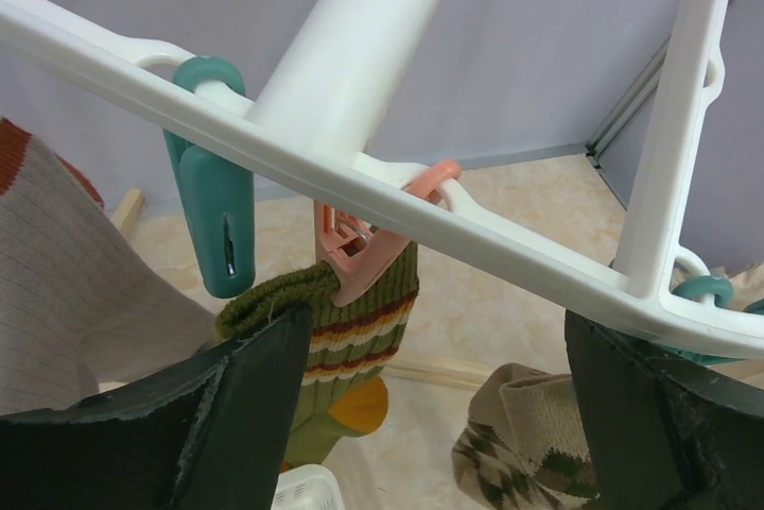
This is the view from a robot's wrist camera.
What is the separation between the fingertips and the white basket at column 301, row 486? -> 256 mm.
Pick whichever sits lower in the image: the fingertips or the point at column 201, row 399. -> The point at column 201, row 399.
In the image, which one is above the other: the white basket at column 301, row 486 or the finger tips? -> The finger tips.
